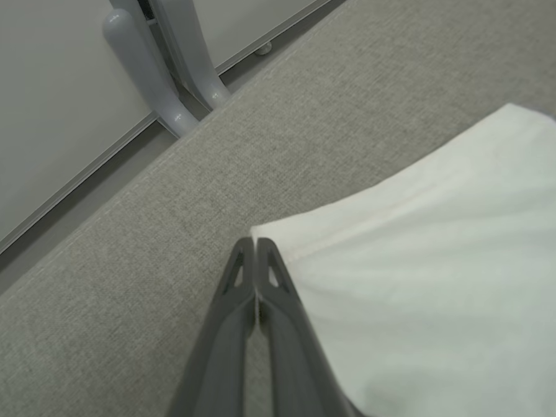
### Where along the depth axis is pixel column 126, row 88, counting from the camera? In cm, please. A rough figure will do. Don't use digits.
forty-two centimetres

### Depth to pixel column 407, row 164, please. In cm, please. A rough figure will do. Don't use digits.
fourteen centimetres

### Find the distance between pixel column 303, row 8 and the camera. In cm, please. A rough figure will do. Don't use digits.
fifty-eight centimetres

